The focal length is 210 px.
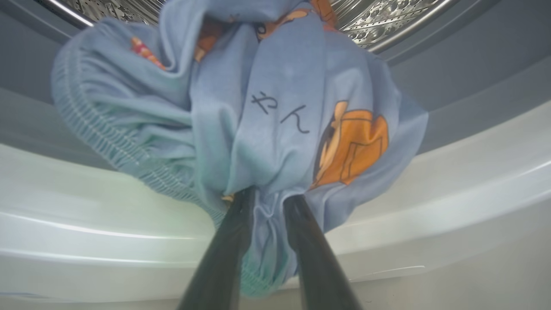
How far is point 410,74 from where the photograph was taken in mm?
114

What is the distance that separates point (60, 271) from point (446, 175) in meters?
0.25

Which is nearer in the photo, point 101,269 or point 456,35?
point 456,35

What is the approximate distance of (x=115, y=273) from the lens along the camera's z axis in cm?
14.0

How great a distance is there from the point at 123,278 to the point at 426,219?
0.712 feet

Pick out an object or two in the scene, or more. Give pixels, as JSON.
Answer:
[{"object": "steel drum", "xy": [388, 17]}]

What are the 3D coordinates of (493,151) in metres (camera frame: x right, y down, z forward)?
(0.123, -0.009, 0.113)

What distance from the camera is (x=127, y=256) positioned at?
5.51 inches

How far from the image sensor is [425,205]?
0.14m

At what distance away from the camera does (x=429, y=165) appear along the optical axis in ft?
0.39

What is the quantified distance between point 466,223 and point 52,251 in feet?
0.88

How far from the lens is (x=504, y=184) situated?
0.409ft

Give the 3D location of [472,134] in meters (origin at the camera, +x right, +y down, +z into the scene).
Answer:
(0.098, -0.016, 0.101)

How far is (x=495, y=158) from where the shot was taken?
11.7cm

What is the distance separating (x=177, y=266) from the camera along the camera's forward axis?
0.504 feet

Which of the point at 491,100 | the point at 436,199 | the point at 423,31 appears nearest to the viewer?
the point at 491,100

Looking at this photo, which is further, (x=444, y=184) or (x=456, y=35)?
(x=444, y=184)

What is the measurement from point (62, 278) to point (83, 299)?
0.03m
